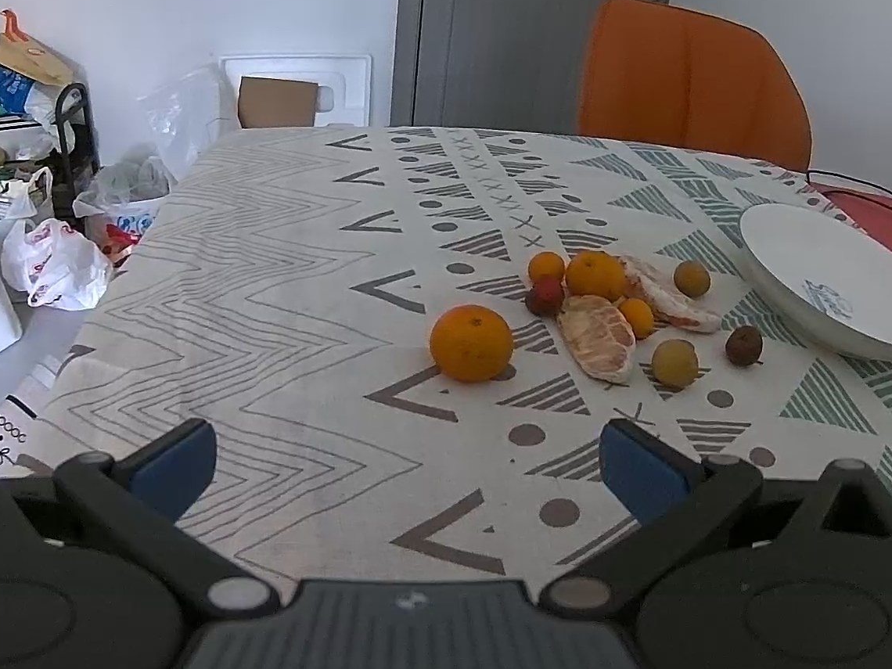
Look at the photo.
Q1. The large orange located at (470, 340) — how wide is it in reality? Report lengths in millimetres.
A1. It's about 44 mm across.

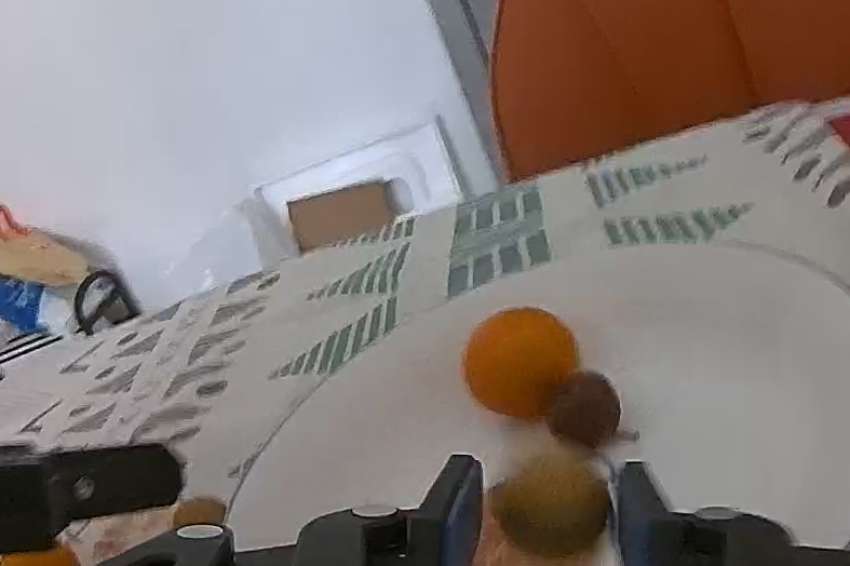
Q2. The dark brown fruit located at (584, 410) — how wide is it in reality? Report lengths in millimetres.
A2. It's about 23 mm across.

